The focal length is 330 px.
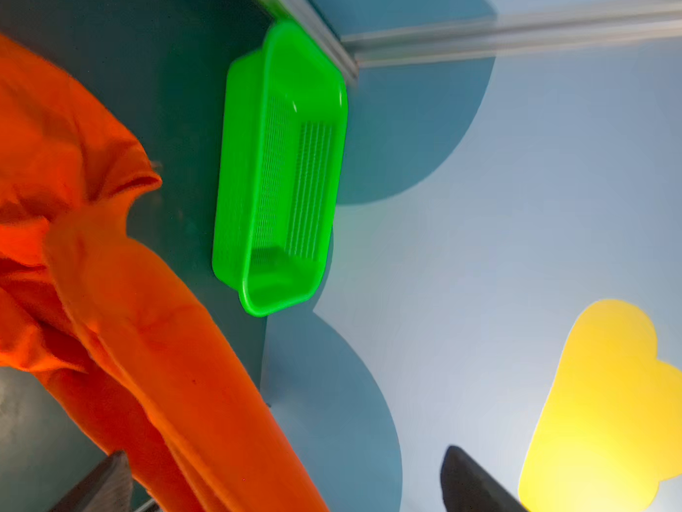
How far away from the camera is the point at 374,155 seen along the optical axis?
0.599m

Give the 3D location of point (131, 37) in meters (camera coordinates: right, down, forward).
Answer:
(-0.226, -0.220, 0.320)

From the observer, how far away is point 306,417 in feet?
2.342

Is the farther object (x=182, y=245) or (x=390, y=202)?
(x=390, y=202)

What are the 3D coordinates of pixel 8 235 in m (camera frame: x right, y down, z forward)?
(-0.277, -0.016, 0.232)

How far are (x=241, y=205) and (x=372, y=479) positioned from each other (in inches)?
22.33

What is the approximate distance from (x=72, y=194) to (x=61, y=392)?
0.166 m

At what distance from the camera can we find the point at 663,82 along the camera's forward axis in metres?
0.458

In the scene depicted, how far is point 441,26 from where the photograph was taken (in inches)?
19.36

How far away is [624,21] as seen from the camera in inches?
17.01

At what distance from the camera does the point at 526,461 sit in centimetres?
56.5

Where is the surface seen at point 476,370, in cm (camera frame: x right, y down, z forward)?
(21.2, 17.3, 57.8)

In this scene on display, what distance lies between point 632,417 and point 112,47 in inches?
30.16

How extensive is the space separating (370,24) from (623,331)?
0.540 meters

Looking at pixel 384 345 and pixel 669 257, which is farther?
pixel 384 345

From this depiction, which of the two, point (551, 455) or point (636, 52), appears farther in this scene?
point (551, 455)

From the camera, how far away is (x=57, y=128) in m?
0.260

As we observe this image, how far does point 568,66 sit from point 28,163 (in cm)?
62.9

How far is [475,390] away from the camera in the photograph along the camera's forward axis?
582 millimetres

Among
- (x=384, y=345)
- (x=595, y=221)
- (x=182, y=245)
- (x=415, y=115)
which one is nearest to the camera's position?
(x=182, y=245)

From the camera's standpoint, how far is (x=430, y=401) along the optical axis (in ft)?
2.006

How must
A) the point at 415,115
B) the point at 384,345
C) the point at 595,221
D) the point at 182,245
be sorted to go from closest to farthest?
the point at 182,245
the point at 595,221
the point at 415,115
the point at 384,345

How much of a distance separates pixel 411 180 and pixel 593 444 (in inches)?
17.29
